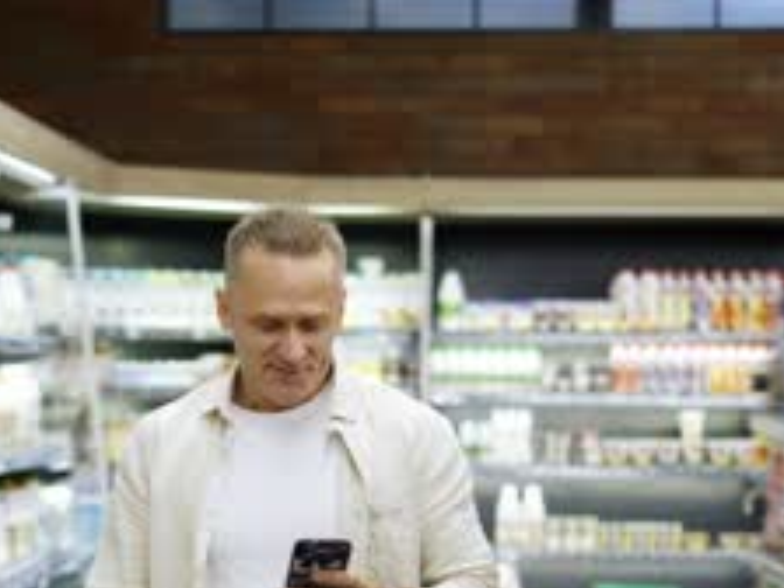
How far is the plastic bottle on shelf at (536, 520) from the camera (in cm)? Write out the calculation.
Edge pixels: (535, 483), (535, 549)
Real size ≈ 28.0 cm
Size in pixels = 549 − 483 = 66 px
Focal length ≈ 1890 px
Depth = focal length × real size ÷ size in pixels = 1890 × 28.0 ÷ 66 = 801.8 cm
